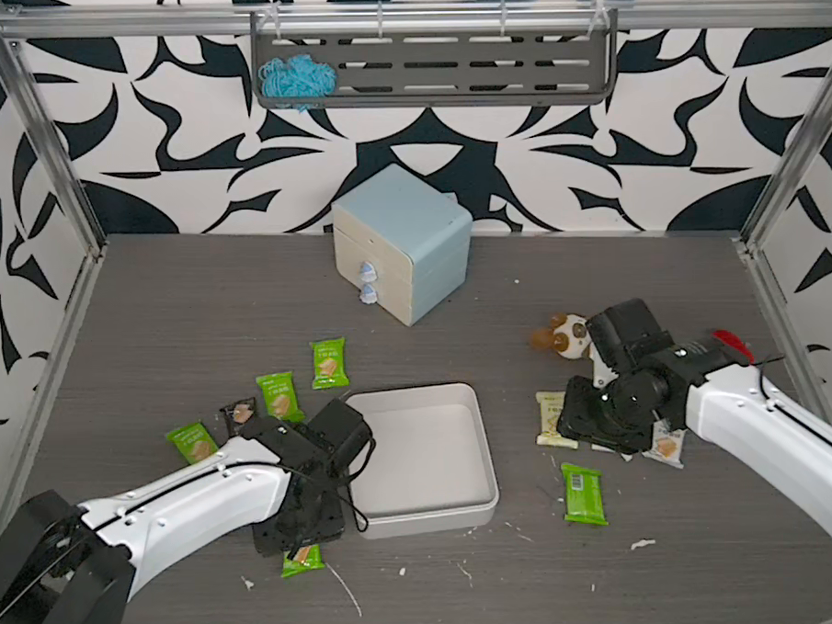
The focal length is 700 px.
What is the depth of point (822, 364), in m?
1.103
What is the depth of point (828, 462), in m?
0.499
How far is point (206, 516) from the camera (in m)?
0.523
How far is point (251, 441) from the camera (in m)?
0.615
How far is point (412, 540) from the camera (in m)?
0.886
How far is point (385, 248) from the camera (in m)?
1.001
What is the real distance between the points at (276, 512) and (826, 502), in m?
0.428
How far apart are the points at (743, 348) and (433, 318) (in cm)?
47.8
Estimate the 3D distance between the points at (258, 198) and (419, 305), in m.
0.359
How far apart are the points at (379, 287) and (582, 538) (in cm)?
46.9
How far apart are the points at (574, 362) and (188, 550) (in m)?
0.688
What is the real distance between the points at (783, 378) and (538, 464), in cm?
41.4
